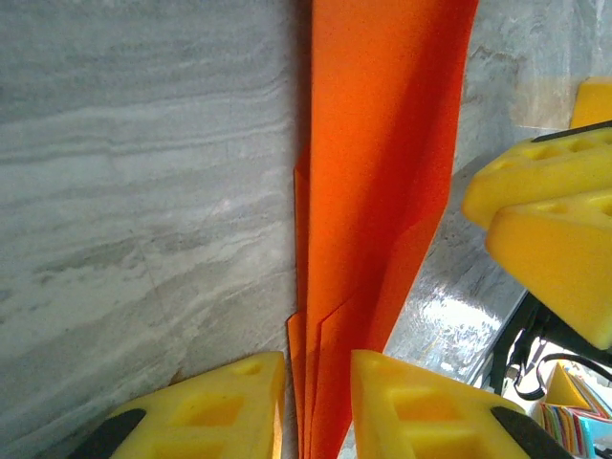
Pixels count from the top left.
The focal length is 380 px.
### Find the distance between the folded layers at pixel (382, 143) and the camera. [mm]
103 millimeters

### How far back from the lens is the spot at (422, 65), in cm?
10.5 centimeters

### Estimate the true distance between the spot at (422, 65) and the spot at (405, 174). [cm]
3.1 centimeters

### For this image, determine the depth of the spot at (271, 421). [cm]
6.2 centimeters

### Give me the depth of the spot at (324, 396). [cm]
11.2 centimeters

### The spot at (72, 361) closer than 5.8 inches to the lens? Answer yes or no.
yes

